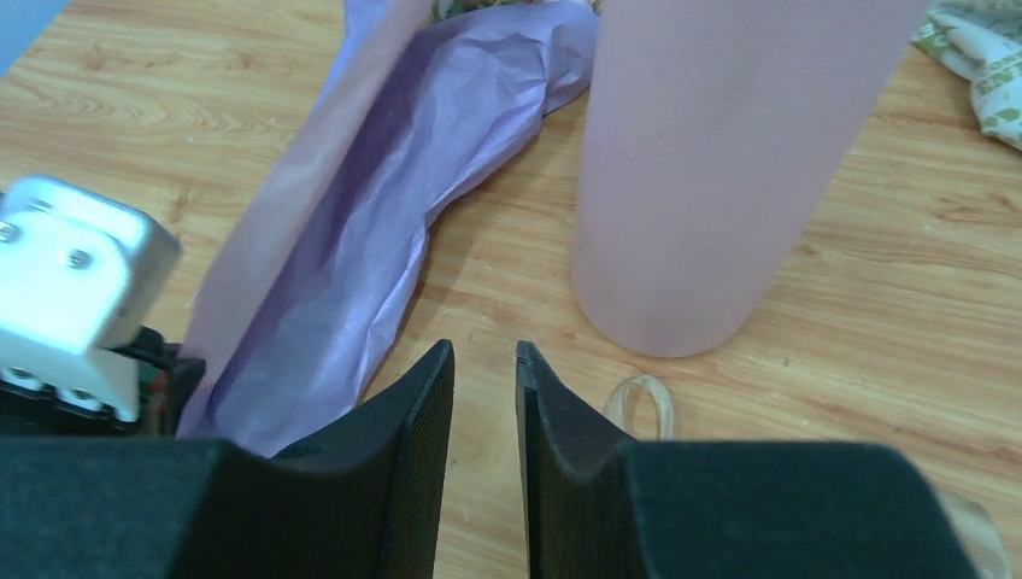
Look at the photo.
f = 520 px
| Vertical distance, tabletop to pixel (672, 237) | 14.3 cm. |
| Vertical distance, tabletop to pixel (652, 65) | 22.1 cm. |
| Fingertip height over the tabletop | 20.7 cm. |
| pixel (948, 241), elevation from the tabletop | 0.0 cm. |
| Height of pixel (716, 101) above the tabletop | 21.7 cm. |
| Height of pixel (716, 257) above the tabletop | 13.2 cm. |
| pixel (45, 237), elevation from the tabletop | 24.1 cm. |
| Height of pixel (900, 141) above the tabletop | 0.0 cm. |
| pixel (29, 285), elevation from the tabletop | 23.8 cm. |
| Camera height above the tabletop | 34.9 cm. |
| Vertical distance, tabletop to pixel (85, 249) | 23.6 cm. |
